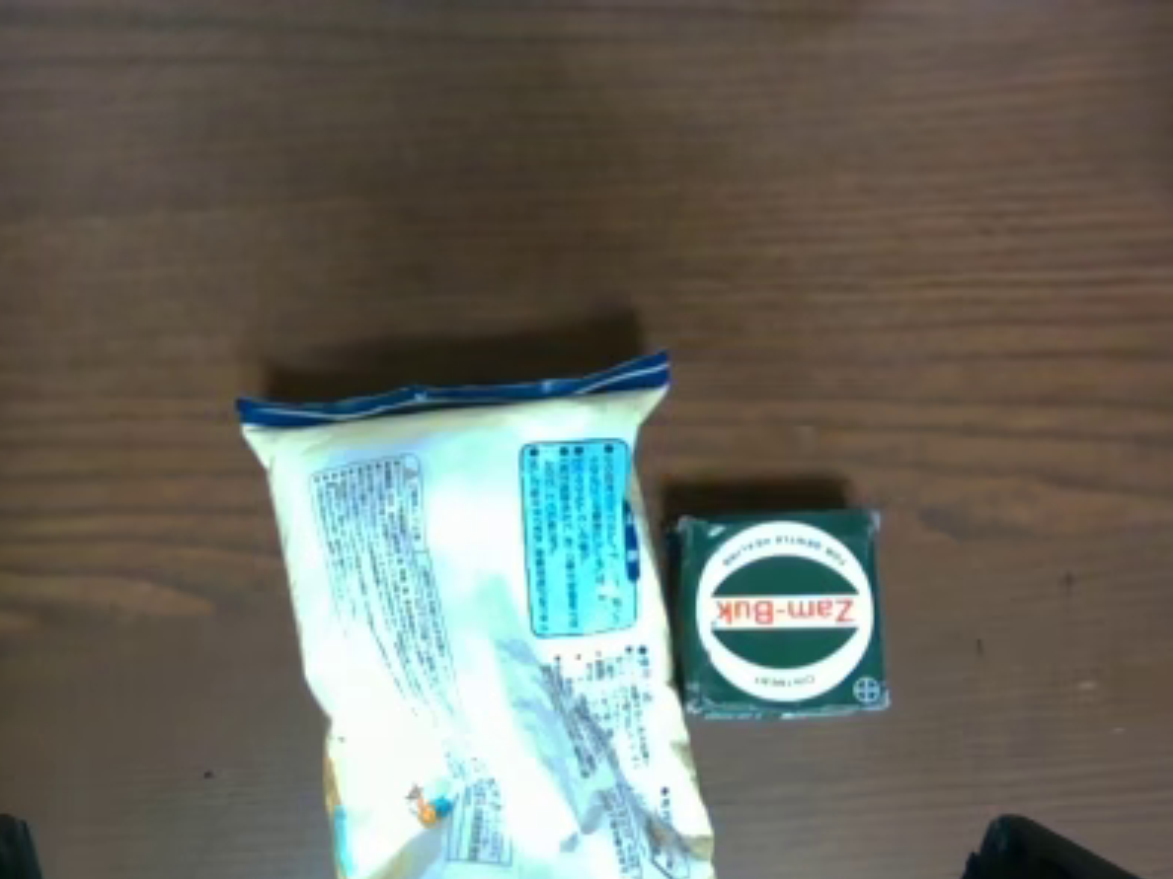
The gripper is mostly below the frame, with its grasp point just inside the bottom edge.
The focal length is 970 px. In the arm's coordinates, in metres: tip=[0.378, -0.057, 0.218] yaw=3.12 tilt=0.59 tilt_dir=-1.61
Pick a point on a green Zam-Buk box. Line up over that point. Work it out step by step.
Green Zam-Buk box: pixel (780, 620)
Going straight down, the gripper lands at: (482, 736)
Gap right in the image ≈ 0.091 m
Gap up in the image ≈ 0.035 m
Image right, in the arm's axes = (cos(yaw), sin(yaw)) = (cos(3.12), sin(3.12)) = (-1.000, 0.022)
Image up, in the arm's axes = (-sin(yaw), cos(yaw)) = (-0.022, -1.000)
Move = gap right * image right + gap up * image up = 0.091 * (-1.000, 0.022) + 0.035 * (-0.022, -1.000) = (-0.092, -0.033) m
Target = tip + move = (0.378, -0.057) + (-0.092, -0.033) = (0.286, -0.090) m
Distance to move = sqrt((-0.092)^2 + (-0.033)^2) = 0.098 m
Lined up to begin with (within 0.02 m)? 0.098 >= 0.02, so no
